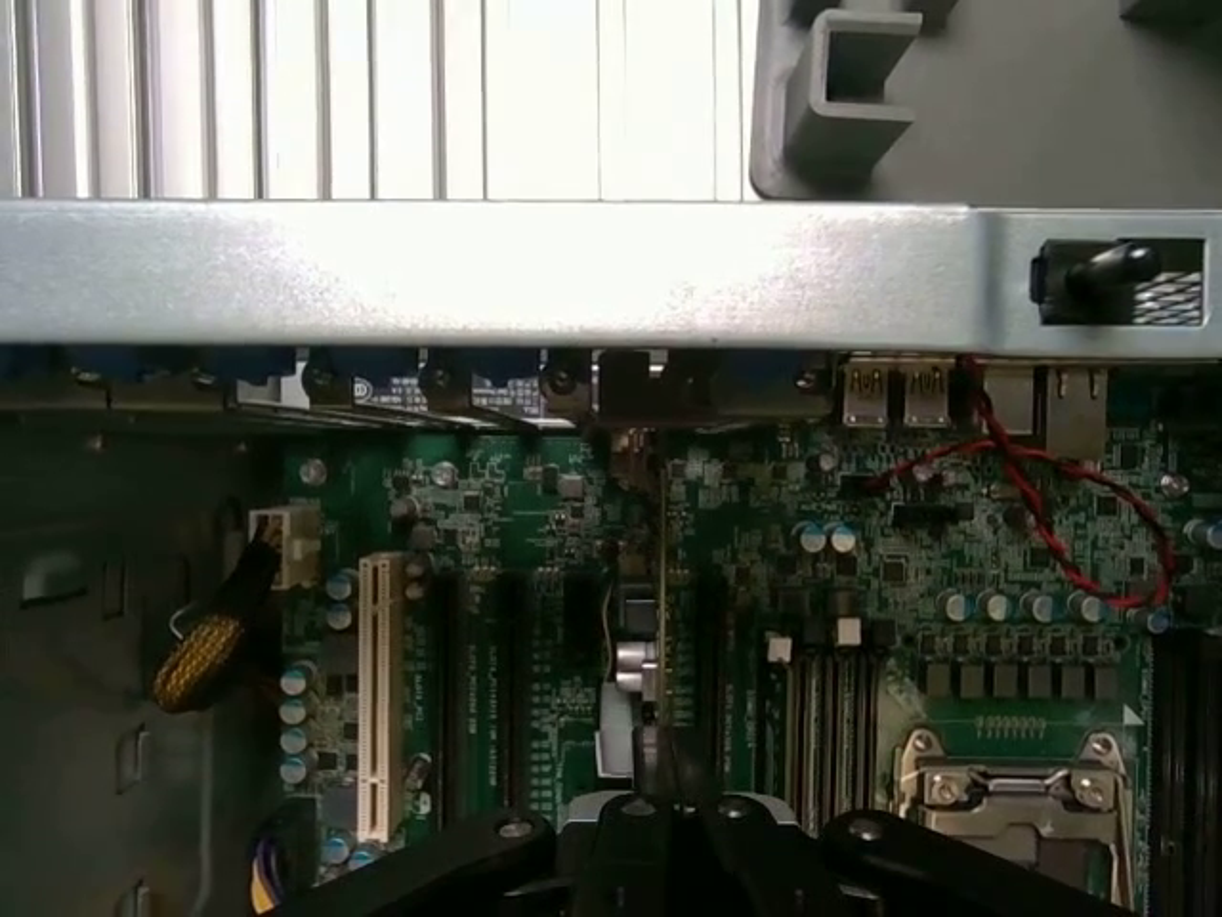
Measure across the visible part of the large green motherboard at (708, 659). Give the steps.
Real size ≈ 27.3 cm
Edge pixels: (287, 657), (1150, 663)
Apparent size = √((1150 - 287)² + (663 - 657)²) = 863 px
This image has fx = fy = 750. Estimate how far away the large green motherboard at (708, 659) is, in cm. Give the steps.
Depth = focal length · real size / apparent size = 750 · 27.3 / 863 = 23.7 cm
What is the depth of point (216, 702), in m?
0.21
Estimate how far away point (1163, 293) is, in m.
0.09
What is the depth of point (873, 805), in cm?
23.4
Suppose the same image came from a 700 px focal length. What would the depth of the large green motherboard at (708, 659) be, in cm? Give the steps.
Depth = focal length · real size / apparent size = 700 · 27.3 / 863 = 22.1 cm
